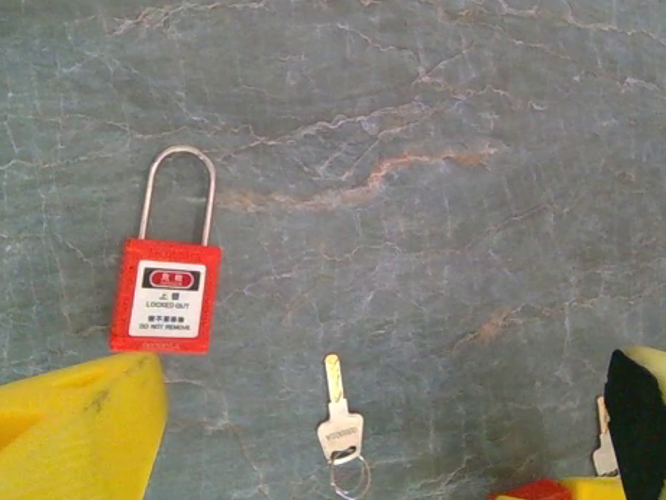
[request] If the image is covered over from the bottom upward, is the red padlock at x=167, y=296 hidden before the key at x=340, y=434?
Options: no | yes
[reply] no
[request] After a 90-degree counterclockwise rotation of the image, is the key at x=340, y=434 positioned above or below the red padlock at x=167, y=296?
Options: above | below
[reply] above
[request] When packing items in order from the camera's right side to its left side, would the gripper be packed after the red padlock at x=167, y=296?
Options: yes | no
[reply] no
